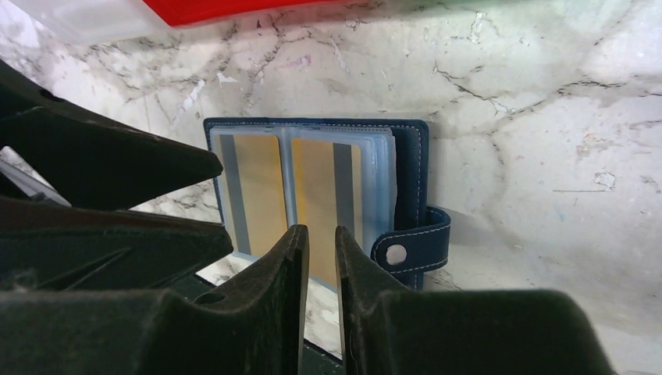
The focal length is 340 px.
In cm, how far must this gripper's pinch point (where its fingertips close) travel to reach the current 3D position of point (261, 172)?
7.8

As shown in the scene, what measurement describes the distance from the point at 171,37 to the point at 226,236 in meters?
0.175

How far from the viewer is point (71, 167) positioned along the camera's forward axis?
0.158 m

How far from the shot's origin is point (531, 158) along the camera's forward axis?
14.2cm

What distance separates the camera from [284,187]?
0.204 meters

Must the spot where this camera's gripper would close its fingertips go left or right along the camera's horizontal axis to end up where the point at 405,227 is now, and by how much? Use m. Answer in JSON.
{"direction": "right", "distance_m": 0.041}

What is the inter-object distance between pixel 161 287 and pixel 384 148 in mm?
110

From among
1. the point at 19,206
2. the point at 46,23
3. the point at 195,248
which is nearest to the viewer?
the point at 19,206

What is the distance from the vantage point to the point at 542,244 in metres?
0.148

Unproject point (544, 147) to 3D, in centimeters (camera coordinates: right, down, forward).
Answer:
(8.7, -1.7, 13.8)

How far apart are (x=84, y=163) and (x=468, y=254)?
0.190m

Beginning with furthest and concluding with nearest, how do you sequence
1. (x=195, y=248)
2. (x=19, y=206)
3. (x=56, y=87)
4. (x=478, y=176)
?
(x=56, y=87) → (x=478, y=176) → (x=195, y=248) → (x=19, y=206)

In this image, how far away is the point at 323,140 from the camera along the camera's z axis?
0.175 meters

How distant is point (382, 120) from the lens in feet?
0.542

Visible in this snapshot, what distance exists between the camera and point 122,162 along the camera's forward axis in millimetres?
164

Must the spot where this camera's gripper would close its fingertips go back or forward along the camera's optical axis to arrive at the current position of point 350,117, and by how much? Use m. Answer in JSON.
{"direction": "forward", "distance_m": 0.032}

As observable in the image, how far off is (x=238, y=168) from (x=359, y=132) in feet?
0.313

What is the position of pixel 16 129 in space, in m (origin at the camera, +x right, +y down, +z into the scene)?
(-0.134, -0.025, 0.141)

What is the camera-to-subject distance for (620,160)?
0.127 m

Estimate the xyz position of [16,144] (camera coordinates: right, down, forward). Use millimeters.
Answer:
(-137, -19, 144)

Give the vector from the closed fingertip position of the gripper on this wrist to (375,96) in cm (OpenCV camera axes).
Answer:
(2.6, -6.6, 2.1)

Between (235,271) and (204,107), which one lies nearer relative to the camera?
(204,107)

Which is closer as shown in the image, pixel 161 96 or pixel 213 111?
pixel 213 111

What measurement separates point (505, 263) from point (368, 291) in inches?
4.40

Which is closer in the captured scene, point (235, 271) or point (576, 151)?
point (576, 151)

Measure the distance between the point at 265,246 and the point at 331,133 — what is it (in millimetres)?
96

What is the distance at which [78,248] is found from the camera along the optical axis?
11.1 centimetres
